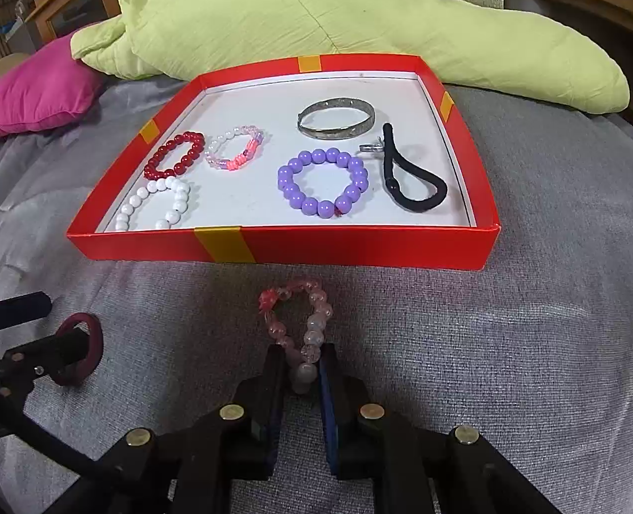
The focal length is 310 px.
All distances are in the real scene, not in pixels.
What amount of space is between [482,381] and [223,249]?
137 millimetres

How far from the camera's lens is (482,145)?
0.679 feet

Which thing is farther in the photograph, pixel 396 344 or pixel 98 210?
pixel 98 210

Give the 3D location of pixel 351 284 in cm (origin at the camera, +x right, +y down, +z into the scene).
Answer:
(1.7, 1.3, 14.4)

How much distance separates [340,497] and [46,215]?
0.379m

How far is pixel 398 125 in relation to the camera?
0.727 ft

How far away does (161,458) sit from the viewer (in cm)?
5.8

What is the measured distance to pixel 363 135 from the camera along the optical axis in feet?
0.701

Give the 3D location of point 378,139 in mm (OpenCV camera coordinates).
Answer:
(46, -86, 209)

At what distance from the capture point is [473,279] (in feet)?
0.450

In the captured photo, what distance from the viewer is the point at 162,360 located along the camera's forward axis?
131 millimetres

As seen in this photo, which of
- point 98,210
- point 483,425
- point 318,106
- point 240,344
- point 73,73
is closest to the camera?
point 483,425

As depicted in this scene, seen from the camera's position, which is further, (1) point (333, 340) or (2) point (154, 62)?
(2) point (154, 62)

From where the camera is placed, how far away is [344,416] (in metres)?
0.074

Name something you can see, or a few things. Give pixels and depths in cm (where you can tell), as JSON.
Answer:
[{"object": "pale pink bead bracelet", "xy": [320, 309]}, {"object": "red box", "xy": [295, 251], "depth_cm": 14.6}]

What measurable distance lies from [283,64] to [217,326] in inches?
11.91

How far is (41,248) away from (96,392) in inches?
7.53

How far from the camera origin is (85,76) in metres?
0.366
